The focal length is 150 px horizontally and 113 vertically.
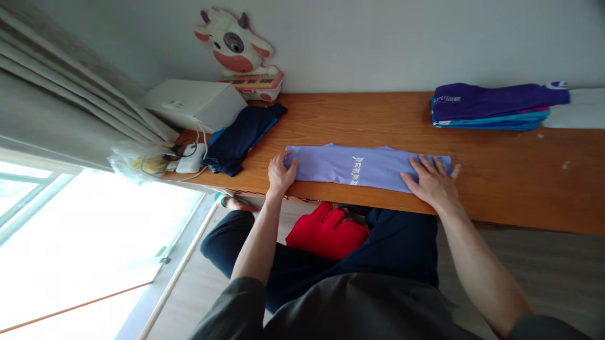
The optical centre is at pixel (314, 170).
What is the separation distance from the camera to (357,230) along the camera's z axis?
564 mm

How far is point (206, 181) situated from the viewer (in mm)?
509

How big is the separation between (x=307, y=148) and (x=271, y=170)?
0.500 ft

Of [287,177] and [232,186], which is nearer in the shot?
[287,177]

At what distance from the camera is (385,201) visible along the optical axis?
38.9 cm

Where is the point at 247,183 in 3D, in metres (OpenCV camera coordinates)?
(-0.221, 0.055, 0.484)

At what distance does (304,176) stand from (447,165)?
390 millimetres

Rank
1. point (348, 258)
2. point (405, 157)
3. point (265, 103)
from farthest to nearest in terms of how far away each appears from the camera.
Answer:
point (265, 103), point (348, 258), point (405, 157)

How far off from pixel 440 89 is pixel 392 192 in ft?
1.544

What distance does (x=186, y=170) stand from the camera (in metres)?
0.498

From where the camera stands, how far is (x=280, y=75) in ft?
1.870

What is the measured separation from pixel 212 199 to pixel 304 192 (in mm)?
1014

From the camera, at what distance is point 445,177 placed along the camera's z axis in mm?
366

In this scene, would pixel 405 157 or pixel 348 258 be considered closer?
pixel 405 157

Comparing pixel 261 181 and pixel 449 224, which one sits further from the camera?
pixel 261 181

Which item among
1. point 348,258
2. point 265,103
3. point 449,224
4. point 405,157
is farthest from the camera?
point 265,103

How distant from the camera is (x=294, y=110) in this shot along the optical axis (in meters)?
0.598

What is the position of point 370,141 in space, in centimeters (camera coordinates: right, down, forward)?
(18.4, -12.8, 47.8)

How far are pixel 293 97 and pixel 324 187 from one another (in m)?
0.538

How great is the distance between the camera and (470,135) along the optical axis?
46.8cm

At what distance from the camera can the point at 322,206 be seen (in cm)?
68.8

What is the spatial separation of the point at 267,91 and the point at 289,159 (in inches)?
15.72

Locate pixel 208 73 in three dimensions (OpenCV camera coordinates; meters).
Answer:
(-0.482, -0.589, 0.670)
